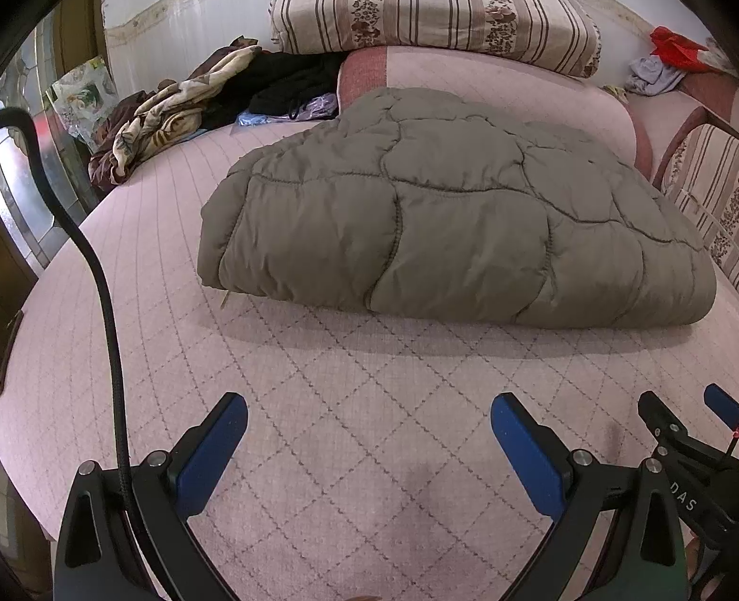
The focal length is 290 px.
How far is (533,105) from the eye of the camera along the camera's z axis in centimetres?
44.8

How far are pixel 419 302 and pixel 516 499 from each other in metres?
0.134

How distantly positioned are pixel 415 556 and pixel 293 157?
259 millimetres

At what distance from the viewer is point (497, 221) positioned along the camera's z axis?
0.155 metres

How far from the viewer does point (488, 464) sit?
14.1cm

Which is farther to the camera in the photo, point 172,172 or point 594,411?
point 172,172

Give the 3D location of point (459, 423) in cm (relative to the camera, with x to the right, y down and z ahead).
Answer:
(5.5, 7.4, 16.1)

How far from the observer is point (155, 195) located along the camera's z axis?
1.292 feet

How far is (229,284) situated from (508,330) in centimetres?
20.8

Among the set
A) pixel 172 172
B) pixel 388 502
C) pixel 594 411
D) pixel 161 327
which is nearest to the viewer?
pixel 388 502

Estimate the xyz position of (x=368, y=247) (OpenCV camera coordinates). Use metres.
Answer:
(0.000, -0.029, 0.159)

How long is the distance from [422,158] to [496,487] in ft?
0.664

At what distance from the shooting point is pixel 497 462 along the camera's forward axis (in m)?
0.141

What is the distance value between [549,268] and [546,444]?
0.422ft

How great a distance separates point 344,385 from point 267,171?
0.499 ft

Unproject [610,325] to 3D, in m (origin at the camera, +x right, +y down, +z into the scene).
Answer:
(0.205, 0.019, 0.186)

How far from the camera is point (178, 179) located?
0.418m

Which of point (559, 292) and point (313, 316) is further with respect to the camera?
point (313, 316)

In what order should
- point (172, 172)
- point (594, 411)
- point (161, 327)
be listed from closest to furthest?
point (594, 411), point (161, 327), point (172, 172)

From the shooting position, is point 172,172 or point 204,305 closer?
point 204,305

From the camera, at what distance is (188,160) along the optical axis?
1.529 feet

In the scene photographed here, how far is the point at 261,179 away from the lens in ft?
0.578

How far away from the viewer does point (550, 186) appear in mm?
165
